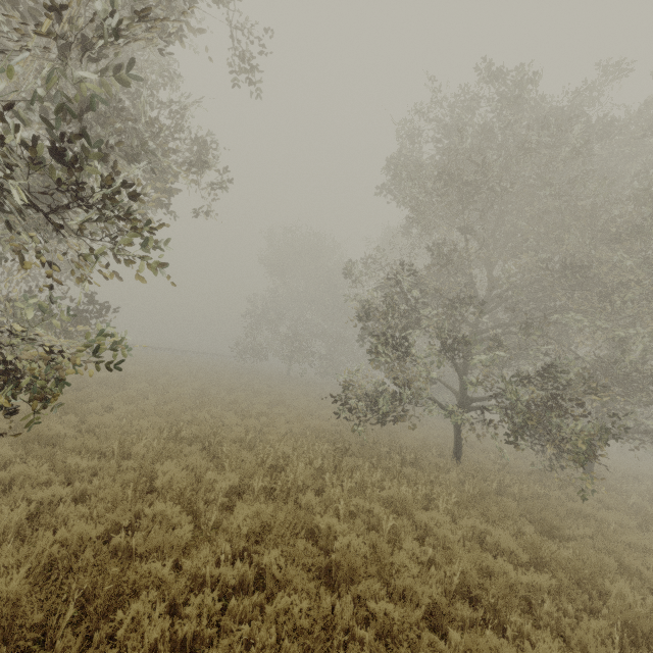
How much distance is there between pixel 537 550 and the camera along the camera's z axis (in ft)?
21.0

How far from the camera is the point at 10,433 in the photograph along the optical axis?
7781mm

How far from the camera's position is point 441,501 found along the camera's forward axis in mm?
7867

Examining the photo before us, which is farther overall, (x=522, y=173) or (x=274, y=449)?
(x=522, y=173)

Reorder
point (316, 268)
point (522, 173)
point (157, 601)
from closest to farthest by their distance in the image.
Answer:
point (157, 601)
point (522, 173)
point (316, 268)

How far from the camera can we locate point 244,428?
1188 cm

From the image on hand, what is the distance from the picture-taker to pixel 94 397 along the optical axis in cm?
1259

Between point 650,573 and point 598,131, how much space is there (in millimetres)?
12290

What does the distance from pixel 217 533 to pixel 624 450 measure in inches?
1273

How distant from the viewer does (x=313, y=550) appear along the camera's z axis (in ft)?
17.2

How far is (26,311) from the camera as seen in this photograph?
516cm

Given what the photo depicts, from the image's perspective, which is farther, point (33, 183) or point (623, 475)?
point (623, 475)

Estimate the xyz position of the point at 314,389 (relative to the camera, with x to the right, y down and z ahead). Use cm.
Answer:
(-109, 585, 3042)

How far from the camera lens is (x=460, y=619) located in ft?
15.4

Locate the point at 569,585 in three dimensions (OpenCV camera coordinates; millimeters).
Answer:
(4437, 4716, 5953)

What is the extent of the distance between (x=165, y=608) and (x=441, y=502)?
20.4ft

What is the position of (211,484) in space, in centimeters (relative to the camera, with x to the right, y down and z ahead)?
(-256, 352, 729)

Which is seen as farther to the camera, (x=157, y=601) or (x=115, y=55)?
(x=115, y=55)

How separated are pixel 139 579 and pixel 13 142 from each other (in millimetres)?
4682

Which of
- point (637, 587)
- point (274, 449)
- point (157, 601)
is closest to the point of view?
point (157, 601)

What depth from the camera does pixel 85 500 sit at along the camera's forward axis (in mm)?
5949

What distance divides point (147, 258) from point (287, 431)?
33.2ft

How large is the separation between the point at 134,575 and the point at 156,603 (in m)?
0.46
